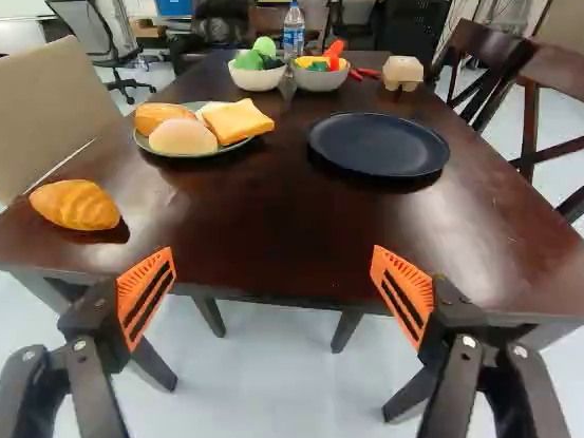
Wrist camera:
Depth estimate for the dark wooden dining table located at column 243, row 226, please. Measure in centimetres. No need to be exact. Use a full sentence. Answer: The camera is separated from the dark wooden dining table located at column 243, row 226 by 33 cm.
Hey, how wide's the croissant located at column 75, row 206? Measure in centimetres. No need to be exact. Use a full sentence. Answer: The croissant located at column 75, row 206 is roughly 7 cm across.
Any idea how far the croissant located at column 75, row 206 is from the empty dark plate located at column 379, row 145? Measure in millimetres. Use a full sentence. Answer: The vector from the croissant located at column 75, row 206 to the empty dark plate located at column 379, row 145 has a length of 499 mm.
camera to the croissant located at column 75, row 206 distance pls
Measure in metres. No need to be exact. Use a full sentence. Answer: The depth of the croissant located at column 75, row 206 is 0.31 m.
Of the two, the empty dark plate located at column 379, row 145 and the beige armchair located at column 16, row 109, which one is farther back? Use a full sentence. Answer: Of the empty dark plate located at column 379, row 145 and the beige armchair located at column 16, row 109, the one sitting further away is the beige armchair.
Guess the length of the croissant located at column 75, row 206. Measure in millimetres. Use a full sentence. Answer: The maximum extent of the croissant located at column 75, row 206 is roughly 114 mm.
